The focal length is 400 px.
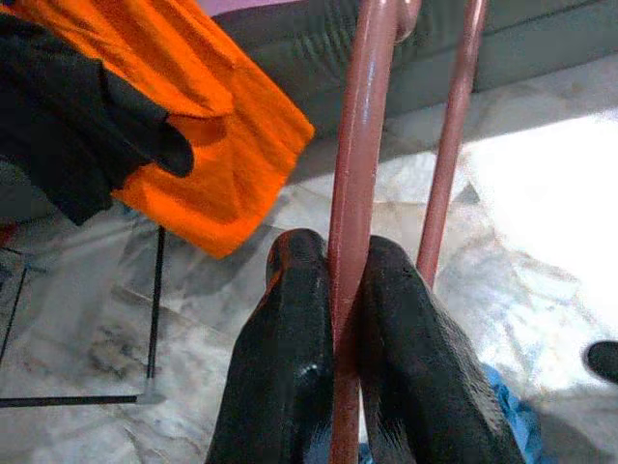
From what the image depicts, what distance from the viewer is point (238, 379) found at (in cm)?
6.0

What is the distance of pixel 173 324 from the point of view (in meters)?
1.00

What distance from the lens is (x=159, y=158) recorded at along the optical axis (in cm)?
53.4

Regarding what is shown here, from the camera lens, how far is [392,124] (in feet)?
3.33

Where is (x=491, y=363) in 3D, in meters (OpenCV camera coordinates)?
(0.322, 0.235, 0.697)

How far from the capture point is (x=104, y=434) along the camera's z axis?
94.5 cm

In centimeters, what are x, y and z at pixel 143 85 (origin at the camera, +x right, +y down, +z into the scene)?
(-28.8, -25.2, 66.5)

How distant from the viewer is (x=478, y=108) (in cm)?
94.4

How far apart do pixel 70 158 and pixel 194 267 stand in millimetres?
554

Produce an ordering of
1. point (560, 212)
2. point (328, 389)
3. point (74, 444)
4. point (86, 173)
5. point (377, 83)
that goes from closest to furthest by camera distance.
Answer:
1. point (328, 389)
2. point (377, 83)
3. point (86, 173)
4. point (560, 212)
5. point (74, 444)

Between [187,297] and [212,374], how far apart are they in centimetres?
22.0

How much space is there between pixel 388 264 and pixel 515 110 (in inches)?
39.11

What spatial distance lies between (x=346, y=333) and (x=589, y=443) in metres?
0.73

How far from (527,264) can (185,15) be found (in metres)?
0.76

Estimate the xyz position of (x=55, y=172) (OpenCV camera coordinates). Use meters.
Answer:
(-0.351, -0.083, 0.532)

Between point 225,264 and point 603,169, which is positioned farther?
point 225,264

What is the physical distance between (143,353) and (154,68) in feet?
2.29

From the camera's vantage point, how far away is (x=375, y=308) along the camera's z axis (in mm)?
70

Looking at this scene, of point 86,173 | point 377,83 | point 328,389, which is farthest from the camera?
point 86,173

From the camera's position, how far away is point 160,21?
2.078 feet

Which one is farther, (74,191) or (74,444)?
(74,444)

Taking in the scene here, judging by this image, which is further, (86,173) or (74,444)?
(74,444)

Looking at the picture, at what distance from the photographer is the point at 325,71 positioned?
794mm
